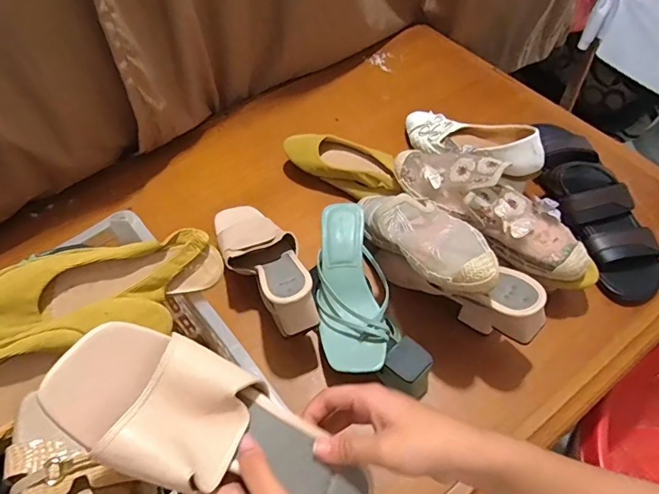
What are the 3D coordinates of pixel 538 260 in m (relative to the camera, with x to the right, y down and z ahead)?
(0.267, 0.017, 0.572)

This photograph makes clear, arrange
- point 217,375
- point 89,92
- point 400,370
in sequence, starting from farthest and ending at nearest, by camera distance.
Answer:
point 89,92 > point 400,370 > point 217,375

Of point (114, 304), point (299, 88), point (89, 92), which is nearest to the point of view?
point (114, 304)

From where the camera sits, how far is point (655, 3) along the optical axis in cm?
93.4

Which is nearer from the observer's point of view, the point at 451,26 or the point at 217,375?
the point at 217,375

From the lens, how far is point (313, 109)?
89.8cm

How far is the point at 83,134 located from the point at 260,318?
39.2cm

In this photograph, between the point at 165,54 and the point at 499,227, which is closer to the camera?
the point at 499,227

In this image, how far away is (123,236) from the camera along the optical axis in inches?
21.89

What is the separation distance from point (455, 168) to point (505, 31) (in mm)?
589

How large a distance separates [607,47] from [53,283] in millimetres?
1162

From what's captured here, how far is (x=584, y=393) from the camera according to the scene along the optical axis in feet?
1.909

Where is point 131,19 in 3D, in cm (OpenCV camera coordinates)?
(-27.8, -32.1, 63.1)

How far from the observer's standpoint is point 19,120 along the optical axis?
0.599 metres

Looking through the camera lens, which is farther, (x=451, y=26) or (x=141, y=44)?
(x=451, y=26)

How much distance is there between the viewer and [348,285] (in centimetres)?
59.0

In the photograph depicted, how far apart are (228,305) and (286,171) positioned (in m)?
0.267

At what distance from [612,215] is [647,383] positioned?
1.360 ft

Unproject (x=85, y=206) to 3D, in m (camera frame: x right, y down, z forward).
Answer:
(-0.418, -0.069, 0.767)

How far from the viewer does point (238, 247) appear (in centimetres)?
62.9

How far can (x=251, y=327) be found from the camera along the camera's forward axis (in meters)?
0.629

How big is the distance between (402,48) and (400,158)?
0.439 m

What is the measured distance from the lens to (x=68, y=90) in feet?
2.054
